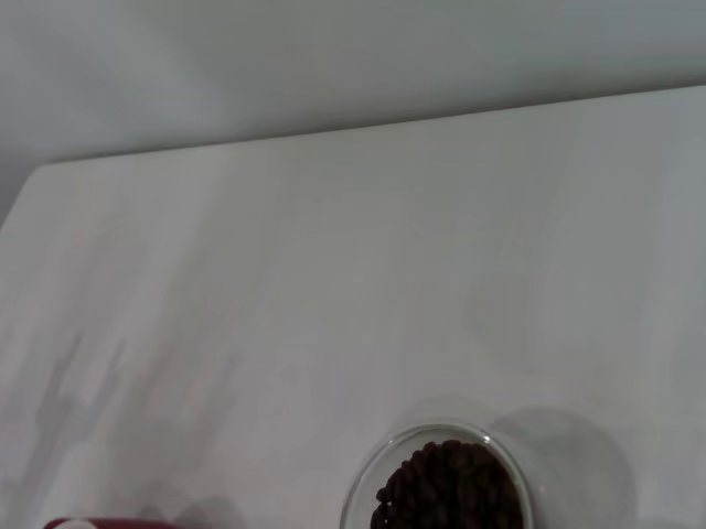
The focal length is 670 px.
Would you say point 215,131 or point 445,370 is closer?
point 445,370

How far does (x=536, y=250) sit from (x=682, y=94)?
0.115m

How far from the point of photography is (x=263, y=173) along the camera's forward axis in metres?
0.552

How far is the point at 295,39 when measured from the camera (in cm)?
45.3

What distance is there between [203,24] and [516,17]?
0.713ft

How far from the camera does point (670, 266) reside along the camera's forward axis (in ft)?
1.086

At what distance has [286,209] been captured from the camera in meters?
0.515

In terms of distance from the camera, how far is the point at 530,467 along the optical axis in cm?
32.6

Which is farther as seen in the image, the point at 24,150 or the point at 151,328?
the point at 24,150

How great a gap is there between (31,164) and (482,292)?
661mm

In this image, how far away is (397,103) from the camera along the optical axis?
48.5cm

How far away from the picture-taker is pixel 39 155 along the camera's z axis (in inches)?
31.26

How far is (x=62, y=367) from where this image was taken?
0.593 meters

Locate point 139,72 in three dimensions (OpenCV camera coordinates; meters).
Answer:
(-0.181, -0.159, 0.551)

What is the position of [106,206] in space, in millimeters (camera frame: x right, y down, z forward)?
(-255, -60, 674)

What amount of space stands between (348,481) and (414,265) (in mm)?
135
